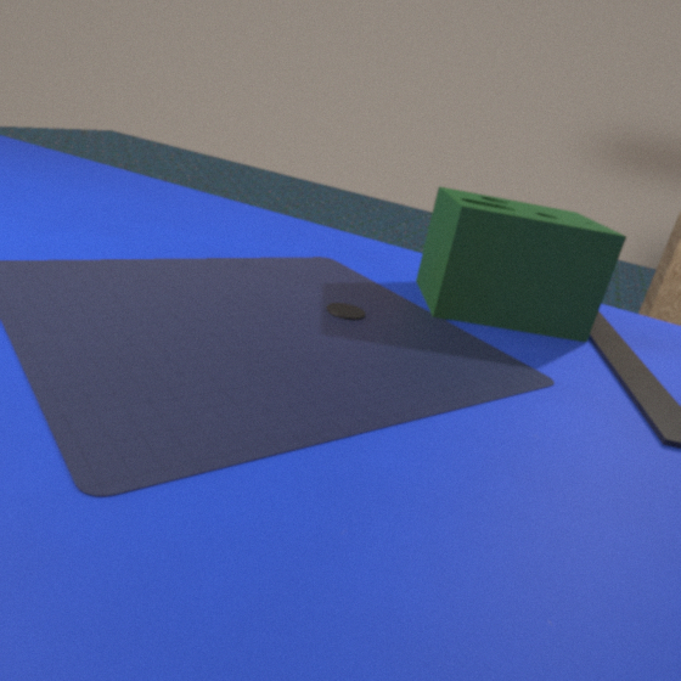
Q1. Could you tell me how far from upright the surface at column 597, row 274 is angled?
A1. 0 deg

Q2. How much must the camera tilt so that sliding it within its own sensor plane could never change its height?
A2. 68 deg

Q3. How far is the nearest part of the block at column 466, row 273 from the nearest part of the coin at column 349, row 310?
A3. 5.1 centimetres

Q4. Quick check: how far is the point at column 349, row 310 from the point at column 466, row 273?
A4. 8.2 centimetres

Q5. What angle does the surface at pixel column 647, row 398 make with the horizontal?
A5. 0 deg

